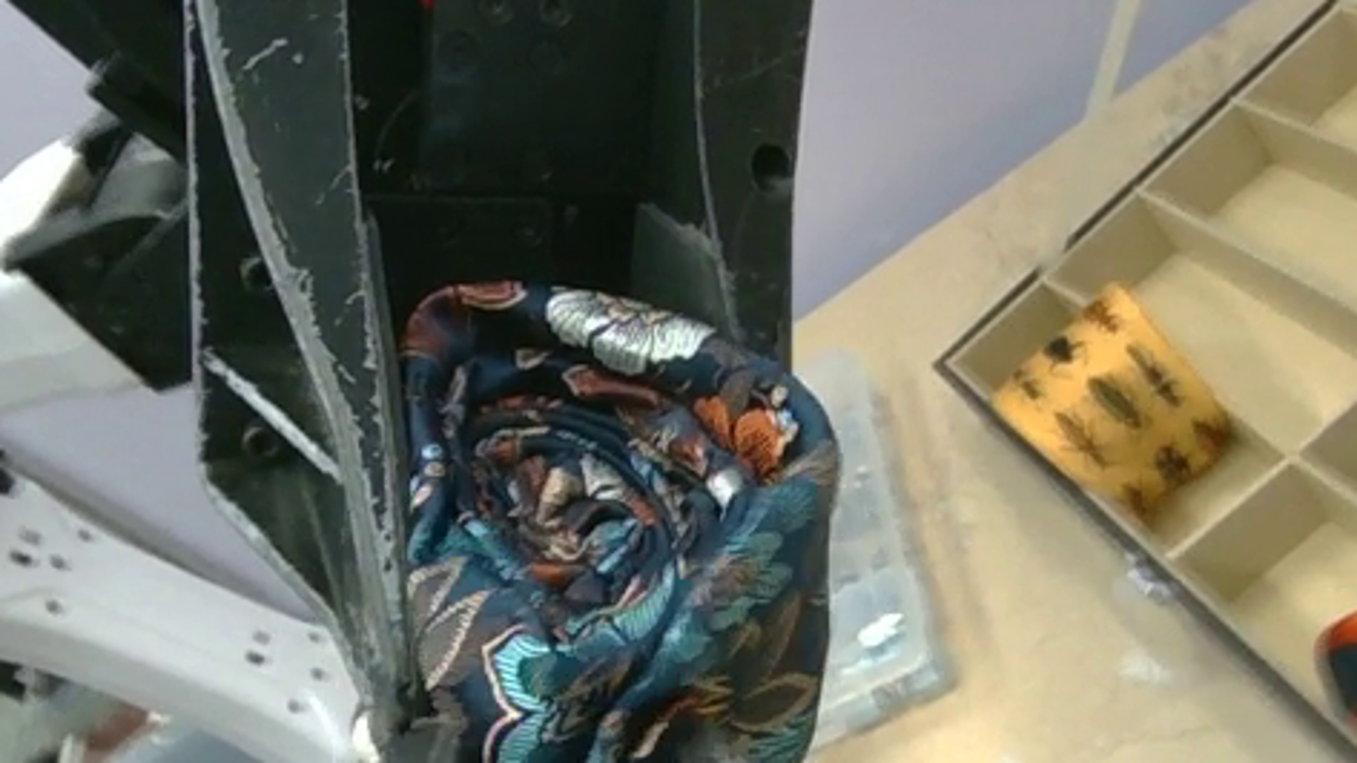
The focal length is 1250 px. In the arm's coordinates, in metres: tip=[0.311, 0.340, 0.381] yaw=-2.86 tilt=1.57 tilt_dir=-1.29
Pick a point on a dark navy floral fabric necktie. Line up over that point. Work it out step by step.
Dark navy floral fabric necktie: at (629, 466)
Going straight down, the gripper lands at: (567, 719)
Offset right in the image: about 0.017 m
Offset up in the image: about 0.024 m
Image right, in the arm's axes = (cos(yaw), sin(yaw)) = (cos(-2.86), sin(-2.86)) = (-0.961, -0.278)
Image up, in the arm's axes = (-sin(yaw), cos(yaw)) = (0.278, -0.961)
Move = offset right * image right + offset up * image up = 0.017 * (-0.961, -0.278) + 0.024 * (0.278, -0.961) = (-0.010, -0.028) m
Target = tip + move = (0.311, 0.340) + (-0.010, -0.028) = (0.301, 0.312) m
Distance to move = sqrt((-0.010)^2 + (-0.028)^2) = 0.030 m
Lined up before moving (within 0.02 m)? 0.030 >= 0.02, so no
